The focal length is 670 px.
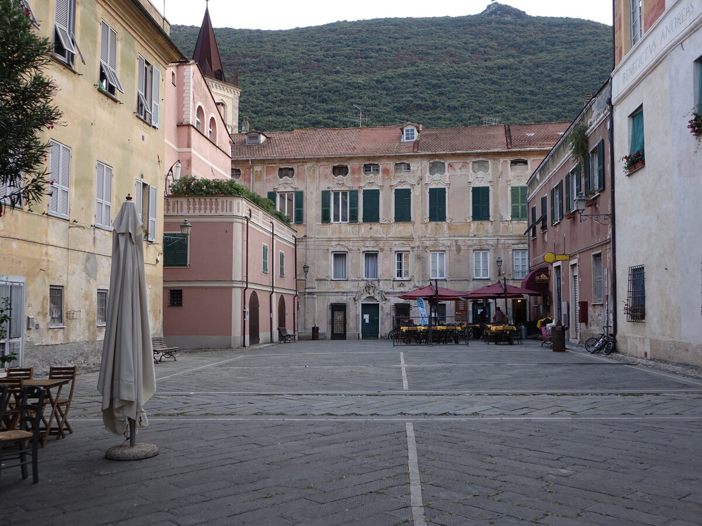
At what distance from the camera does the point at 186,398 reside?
9.76 metres

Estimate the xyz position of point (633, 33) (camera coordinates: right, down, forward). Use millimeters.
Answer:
(6729, -5474, 15953)

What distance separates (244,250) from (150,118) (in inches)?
290

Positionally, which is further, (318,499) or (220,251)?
(220,251)

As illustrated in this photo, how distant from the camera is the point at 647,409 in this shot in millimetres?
8156

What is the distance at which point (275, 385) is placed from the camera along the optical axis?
1138 centimetres

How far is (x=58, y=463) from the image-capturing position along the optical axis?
5688 mm

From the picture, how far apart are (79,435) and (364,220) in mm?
29422

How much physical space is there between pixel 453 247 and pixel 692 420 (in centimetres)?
2786

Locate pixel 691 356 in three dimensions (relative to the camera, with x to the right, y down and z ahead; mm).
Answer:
(6235, 1710, 12266)

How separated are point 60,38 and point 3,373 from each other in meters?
6.92

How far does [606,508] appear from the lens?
4238 millimetres

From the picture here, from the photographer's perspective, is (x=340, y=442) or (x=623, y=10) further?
(x=623, y=10)

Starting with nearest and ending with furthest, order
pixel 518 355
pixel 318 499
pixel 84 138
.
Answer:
pixel 318 499, pixel 84 138, pixel 518 355

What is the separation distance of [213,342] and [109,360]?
1843 cm

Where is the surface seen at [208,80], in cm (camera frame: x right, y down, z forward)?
(-941, -1203, 4419)

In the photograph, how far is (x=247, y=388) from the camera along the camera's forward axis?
10883 millimetres

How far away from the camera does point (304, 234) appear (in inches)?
1419

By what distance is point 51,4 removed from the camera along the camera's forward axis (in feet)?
43.1

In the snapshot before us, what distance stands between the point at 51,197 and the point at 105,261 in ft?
8.74

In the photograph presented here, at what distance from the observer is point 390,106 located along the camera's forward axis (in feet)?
243

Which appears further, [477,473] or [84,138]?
[84,138]

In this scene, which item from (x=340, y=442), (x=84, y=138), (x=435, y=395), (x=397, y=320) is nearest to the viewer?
(x=340, y=442)
